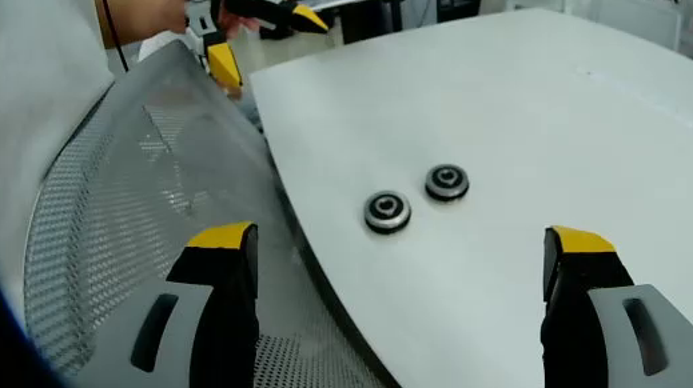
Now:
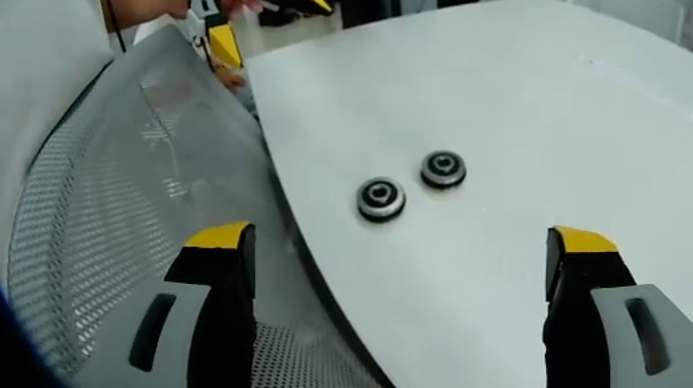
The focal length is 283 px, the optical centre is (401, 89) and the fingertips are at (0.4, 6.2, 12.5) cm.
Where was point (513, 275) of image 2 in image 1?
[515, 283]
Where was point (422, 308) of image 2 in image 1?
[429, 316]
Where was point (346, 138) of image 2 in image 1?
[350, 152]
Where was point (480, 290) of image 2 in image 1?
[484, 298]
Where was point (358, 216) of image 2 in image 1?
[365, 228]
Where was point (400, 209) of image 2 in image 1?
[405, 221]
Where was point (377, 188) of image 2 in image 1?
[383, 201]
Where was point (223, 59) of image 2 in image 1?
[222, 77]
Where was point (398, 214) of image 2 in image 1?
[404, 225]
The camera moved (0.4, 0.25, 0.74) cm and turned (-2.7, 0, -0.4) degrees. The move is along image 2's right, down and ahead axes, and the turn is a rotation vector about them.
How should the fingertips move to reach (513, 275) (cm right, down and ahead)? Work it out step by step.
In image 1: (515, 283)
Lens distortion: too large to triangulate
Estimated depth ≈ 17.3 cm
Right of the camera ≈ 8.7 cm
Down from the camera ≈ 14.6 cm
From the fingertips = (right, down, depth) − fingertips = (8.7, 14.6, 17.3) − (0.4, 6.2, 12.5) = (8.3, 8.4, 4.8) cm
Between the fingers? no
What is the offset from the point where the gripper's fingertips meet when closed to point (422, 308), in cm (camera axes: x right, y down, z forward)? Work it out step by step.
In image 1: (429, 316)
Lens distortion: too large to triangulate
Estimated depth ≈ 15.7 cm
Right of the camera ≈ 1.5 cm
Down from the camera ≈ 15.7 cm
From the fingertips = (right, down, depth) − fingertips = (1.5, 15.7, 15.7) − (0.4, 6.2, 12.5) = (1.1, 9.5, 3.2) cm
Between the fingers? no
